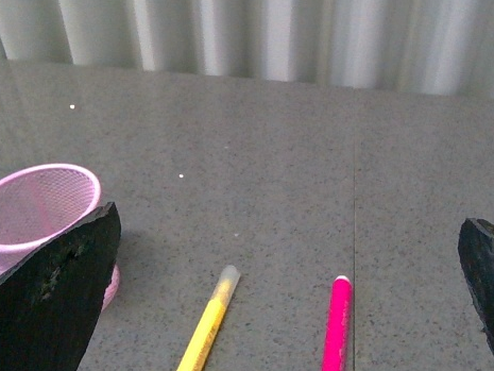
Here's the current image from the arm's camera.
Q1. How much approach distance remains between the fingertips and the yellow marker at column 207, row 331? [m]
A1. 0.117 m

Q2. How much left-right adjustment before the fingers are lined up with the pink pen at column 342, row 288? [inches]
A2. Right 2.4 in

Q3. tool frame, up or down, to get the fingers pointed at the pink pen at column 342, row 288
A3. Down

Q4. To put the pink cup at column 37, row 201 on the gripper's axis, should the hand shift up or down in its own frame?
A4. Down

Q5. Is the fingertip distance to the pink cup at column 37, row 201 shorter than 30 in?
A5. Yes

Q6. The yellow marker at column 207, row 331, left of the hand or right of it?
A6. Left

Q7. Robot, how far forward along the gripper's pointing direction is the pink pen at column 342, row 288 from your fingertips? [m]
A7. 0.156 m

